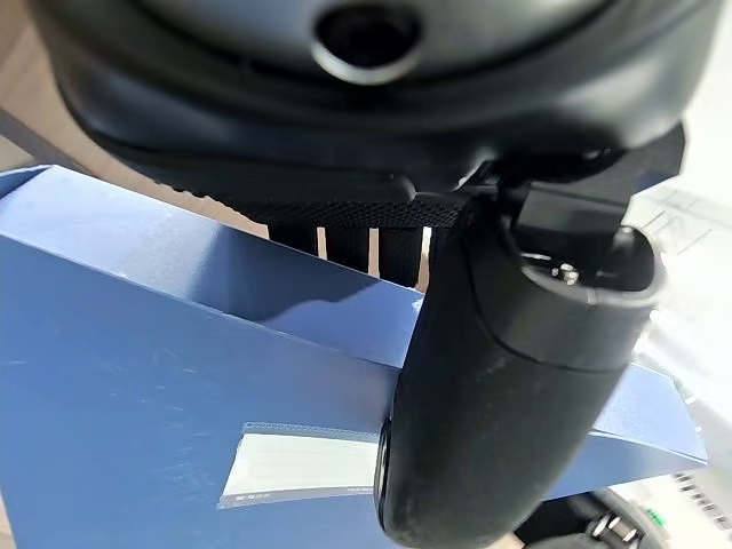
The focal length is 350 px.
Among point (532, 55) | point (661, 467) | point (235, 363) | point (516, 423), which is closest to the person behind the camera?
point (532, 55)

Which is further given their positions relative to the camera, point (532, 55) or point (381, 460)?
point (381, 460)

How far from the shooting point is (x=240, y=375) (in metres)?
0.097

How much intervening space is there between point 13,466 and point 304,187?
0.147 metres

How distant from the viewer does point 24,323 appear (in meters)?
0.086

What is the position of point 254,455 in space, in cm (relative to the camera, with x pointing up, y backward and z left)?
(-5.6, -11.6, 4.3)

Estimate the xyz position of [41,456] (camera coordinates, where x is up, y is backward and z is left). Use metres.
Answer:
(-0.055, -0.112, 0.112)

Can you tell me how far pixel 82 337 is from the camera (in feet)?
0.291

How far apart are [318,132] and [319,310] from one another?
5.8cm

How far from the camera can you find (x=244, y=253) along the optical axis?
10.0 cm

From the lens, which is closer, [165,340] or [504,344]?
[504,344]

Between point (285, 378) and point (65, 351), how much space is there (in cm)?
5.7

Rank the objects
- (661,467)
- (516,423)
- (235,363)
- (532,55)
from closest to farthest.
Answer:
(532,55), (516,423), (235,363), (661,467)

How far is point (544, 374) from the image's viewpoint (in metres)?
0.062

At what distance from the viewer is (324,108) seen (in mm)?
46

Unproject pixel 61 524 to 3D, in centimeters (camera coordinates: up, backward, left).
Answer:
(-9.3, -13.3, 12.6)

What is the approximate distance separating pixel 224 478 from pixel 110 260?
8.4 cm

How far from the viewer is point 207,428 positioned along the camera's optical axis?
0.108 m

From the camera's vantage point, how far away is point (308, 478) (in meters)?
0.125

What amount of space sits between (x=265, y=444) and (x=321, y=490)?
33 millimetres

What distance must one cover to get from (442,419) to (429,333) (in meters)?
0.019

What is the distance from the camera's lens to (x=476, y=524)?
0.085 m

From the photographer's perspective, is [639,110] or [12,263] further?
[12,263]
